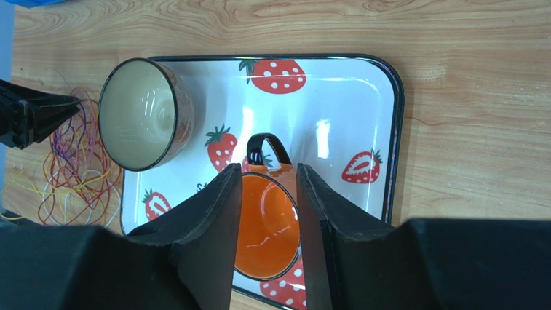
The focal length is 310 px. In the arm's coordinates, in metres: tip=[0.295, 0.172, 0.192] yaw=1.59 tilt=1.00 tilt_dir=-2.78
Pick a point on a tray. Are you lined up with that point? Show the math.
Tray: at (332, 111)
Spot straight below the gripper: (353, 156)
Error right in the image ≈ -0.020 m
Error up in the image ≈ 0.045 m
Image right, in the arm's axes = (cos(yaw), sin(yaw)) = (cos(1.59), sin(1.59)) = (-0.019, 1.000)
Image up, in the arm's axes = (-sin(yaw), cos(yaw)) = (-1.000, -0.019)
Move = error right × image right + error up × image up = -0.020 × (-0.019, 1.000) + 0.045 × (-1.000, -0.019) = (-0.045, -0.021) m
Target = tip + move = (0.295, 0.172) + (-0.045, -0.021) = (0.250, 0.151) m
Distance to move = √((-0.045)² + (-0.021)²) = 0.050 m
Lined up (within 0.02 m)? 0.050 ≥ 0.02, so no
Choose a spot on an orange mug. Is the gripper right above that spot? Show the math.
Orange mug: at (267, 247)
Spot straight below the gripper: (353, 156)
Error right in the image ≈ -0.075 m
Error up in the image ≈ -0.088 m
Image right, in the arm's axes = (cos(yaw), sin(yaw)) = (cos(1.59), sin(1.59)) = (-0.019, 1.000)
Image up, in the arm's axes = (-sin(yaw), cos(yaw)) = (-1.000, -0.019)
Move = error right × image right + error up × image up = -0.075 × (-0.019, 1.000) + (-0.088) × (-1.000, -0.019) = (0.089, -0.073) m
Target = tip + move = (0.295, 0.172) + (0.089, -0.073) = (0.384, 0.099) m
Distance to move = √(0.089² + (-0.073)²) = 0.115 m
Lined up (within 0.02 m)? 0.115 ≥ 0.02, so no
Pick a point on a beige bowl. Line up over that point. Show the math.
Beige bowl: at (144, 102)
Spot straight below the gripper: (353, 156)
Error right in the image ≈ -0.261 m
Error up in the image ≈ 0.068 m
Image right, in the arm's axes = (cos(yaw), sin(yaw)) = (cos(1.59), sin(1.59)) = (-0.019, 1.000)
Image up, in the arm's axes = (-sin(yaw), cos(yaw)) = (-1.000, -0.019)
Move = error right × image right + error up × image up = -0.261 × (-0.019, 1.000) + 0.068 × (-1.000, -0.019) = (-0.063, -0.262) m
Target = tip + move = (0.295, 0.172) + (-0.063, -0.262) = (0.232, -0.090) m
Distance to move = √((-0.063)² + (-0.262)²) = 0.269 m
Already lined up (within 0.02 m)? 0.269 ≥ 0.02, so no
